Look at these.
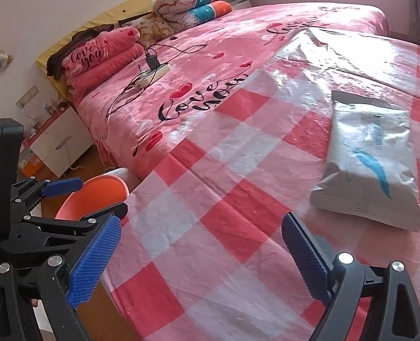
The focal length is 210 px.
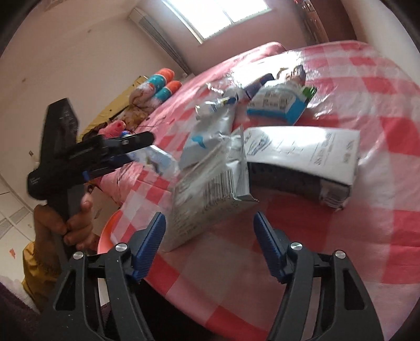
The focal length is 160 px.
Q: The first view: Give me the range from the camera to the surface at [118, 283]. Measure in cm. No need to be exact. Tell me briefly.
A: It's about 16 centimeters away.
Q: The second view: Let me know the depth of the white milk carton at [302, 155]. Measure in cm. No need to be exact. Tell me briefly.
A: Its depth is about 11 centimeters.
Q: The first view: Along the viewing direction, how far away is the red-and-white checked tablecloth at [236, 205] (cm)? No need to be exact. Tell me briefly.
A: Somewhere near 17 centimeters.
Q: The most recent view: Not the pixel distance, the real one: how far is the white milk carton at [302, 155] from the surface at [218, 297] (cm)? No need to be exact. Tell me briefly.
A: Around 13 centimeters, point to point.
